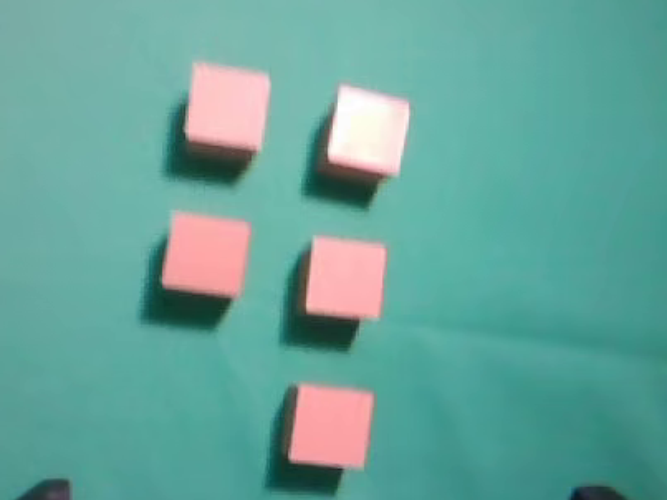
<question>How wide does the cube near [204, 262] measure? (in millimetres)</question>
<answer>28 mm</answer>
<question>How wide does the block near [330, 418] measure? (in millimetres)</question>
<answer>30 mm</answer>
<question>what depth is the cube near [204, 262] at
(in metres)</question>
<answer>0.295 m</answer>
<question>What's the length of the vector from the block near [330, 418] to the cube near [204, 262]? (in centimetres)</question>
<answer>7.3 cm</answer>
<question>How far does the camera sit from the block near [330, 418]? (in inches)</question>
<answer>11.8 in</answer>
